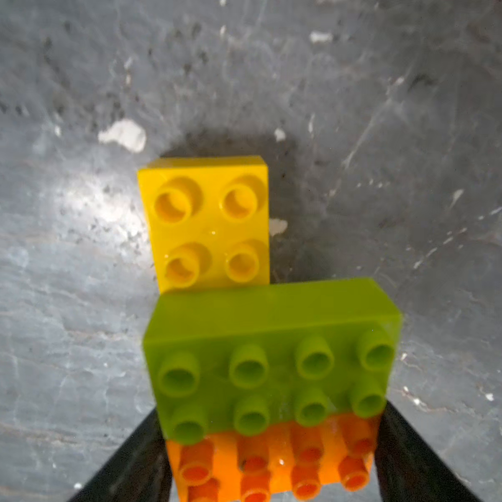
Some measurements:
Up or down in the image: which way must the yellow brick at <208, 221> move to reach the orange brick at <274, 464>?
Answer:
Down
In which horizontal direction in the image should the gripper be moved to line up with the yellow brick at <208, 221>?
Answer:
Left
